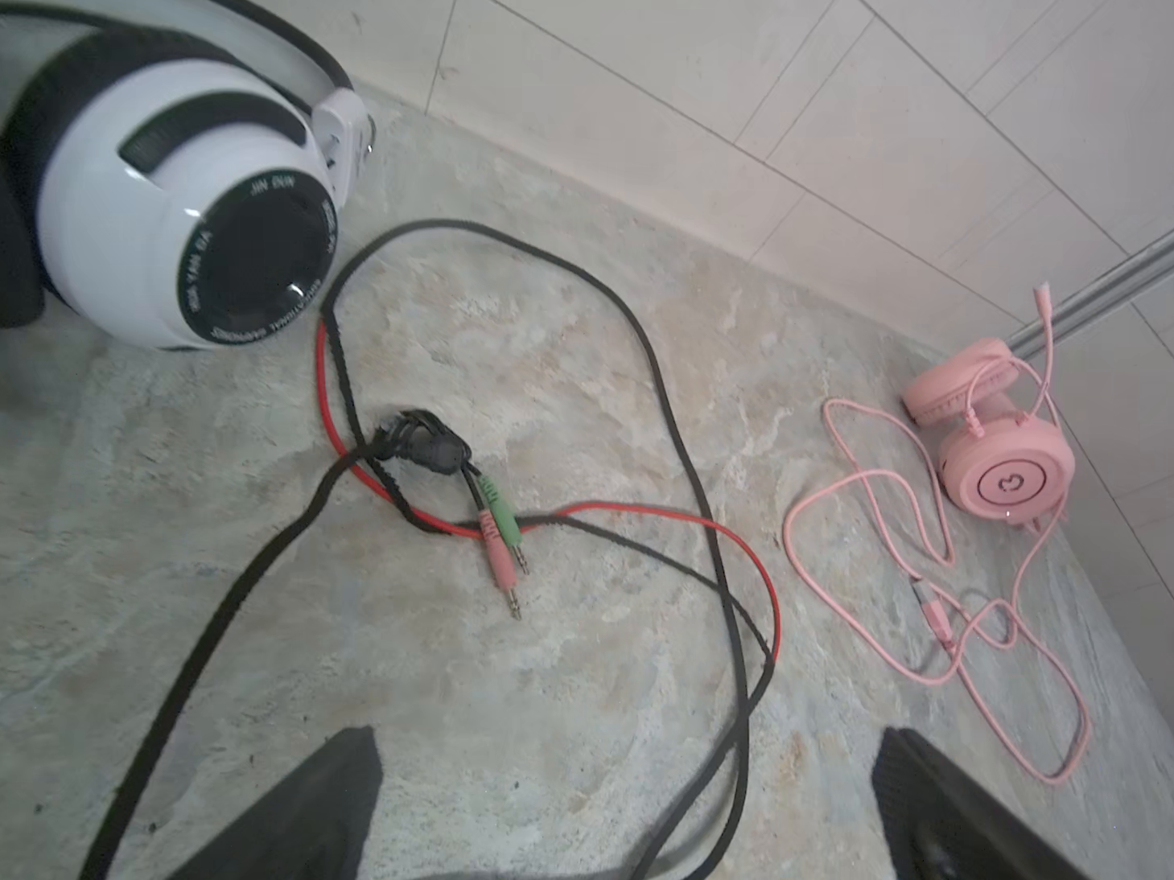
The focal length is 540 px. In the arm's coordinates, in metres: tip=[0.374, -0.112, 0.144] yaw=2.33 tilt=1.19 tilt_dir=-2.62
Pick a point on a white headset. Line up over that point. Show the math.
White headset: pixel (154, 207)
Going straight down, the gripper lands at: (419, 827)
Gap right in the picture: about -0.127 m
Gap up in the picture: about 0.132 m
Picture right, in the arm's axes = (cos(yaw), sin(yaw)) = (cos(2.33), sin(2.33)) = (-0.688, 0.725)
Picture up, in the arm's axes = (-sin(yaw), cos(yaw)) = (-0.725, -0.688)
Move = gap right * picture right + gap up * picture up = -0.127 * (-0.688, 0.725) + 0.132 * (-0.725, -0.688) = (-0.008, -0.183) m
Target = tip + move = (0.374, -0.112) + (-0.008, -0.183) = (0.366, -0.295) m
Length of the move = sqrt((-0.008)^2 + (-0.183)^2) = 0.183 m
Lined up before the move (within 0.02 m)? 0.183 >= 0.02, so no
